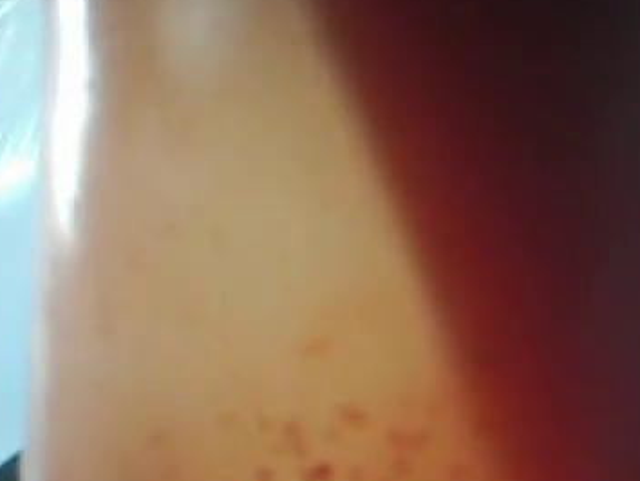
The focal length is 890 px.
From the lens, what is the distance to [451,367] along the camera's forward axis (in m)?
0.056

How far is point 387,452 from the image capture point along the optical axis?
0.188 ft

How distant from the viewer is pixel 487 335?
0.184 ft

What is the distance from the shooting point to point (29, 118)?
554 mm

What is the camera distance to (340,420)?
57mm

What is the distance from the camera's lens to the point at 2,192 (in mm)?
540

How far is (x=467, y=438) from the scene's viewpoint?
2.25 inches
